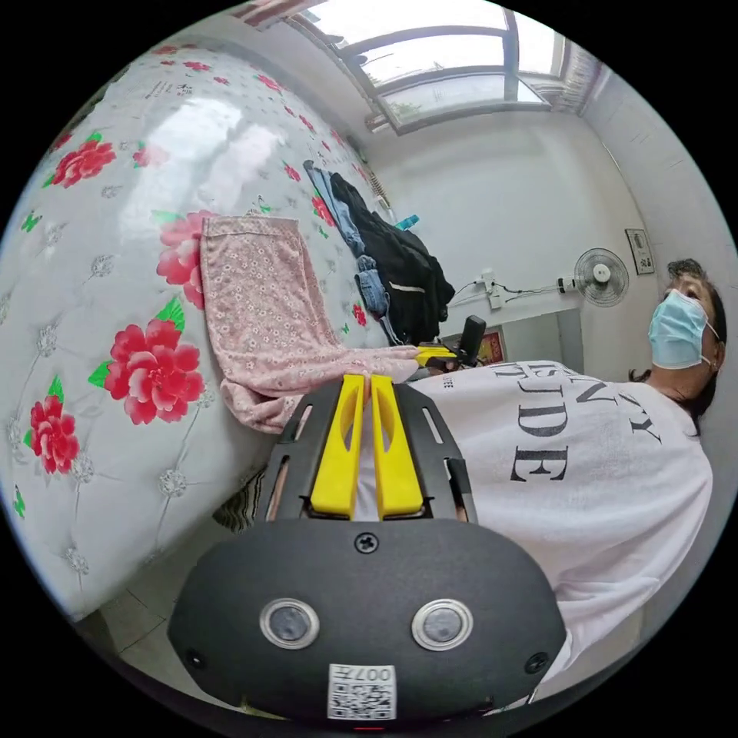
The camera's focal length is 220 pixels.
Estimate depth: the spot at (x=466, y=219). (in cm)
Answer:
136.0 centimeters
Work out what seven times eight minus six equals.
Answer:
Seven times eight minus six equals fifty.
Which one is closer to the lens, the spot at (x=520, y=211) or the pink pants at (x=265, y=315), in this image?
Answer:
the pink pants at (x=265, y=315)
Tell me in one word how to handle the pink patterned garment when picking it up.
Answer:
Gently
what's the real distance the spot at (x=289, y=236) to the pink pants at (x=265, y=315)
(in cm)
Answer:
18.6 centimeters
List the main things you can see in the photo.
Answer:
I can see a flowered bed cover, a pink patterned garment, a pile of dark and blue clothes, a fan, a window, a black and yellow gripper, and a person in a face mask and white shirt.
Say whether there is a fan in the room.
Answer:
Yes, there is.
